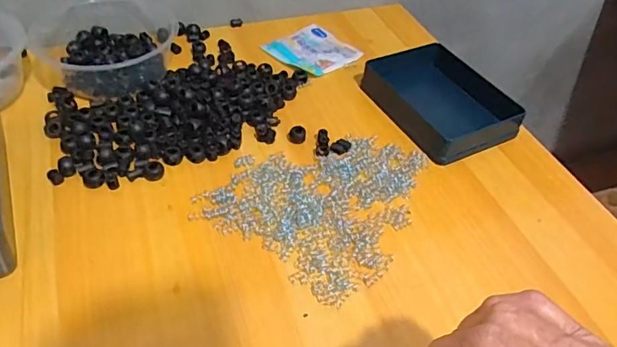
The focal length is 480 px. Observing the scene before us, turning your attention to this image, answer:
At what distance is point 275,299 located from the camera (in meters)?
0.36

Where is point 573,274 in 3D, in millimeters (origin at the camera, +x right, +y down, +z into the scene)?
(214, 82, 390)

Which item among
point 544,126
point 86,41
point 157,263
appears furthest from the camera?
point 544,126

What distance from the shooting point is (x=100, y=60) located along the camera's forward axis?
1.797 ft

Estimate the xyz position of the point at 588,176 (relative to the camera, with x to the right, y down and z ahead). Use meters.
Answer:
(0.881, 0.009, 1.518)

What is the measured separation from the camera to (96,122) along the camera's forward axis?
46.6 centimetres

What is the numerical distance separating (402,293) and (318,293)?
6.4cm

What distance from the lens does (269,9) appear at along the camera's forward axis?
0.65 m

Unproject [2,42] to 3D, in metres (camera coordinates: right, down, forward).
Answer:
(-0.318, -0.136, 0.501)

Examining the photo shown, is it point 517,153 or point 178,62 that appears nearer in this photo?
point 517,153

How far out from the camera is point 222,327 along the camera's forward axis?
341 millimetres

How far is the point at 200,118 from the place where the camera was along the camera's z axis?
0.47 meters

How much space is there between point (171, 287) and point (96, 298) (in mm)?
53

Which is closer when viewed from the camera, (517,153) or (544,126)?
(517,153)

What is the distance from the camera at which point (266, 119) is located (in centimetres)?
49.3

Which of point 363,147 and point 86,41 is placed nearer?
point 363,147

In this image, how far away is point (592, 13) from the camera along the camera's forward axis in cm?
85.3

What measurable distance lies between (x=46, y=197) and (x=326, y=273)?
249 millimetres

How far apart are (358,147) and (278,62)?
164 millimetres

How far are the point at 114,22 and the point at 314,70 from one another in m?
0.25

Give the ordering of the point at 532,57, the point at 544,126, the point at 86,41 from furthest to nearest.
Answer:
the point at 544,126
the point at 532,57
the point at 86,41

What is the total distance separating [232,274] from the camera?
14.64 inches

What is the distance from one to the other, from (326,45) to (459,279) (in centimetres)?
34.3
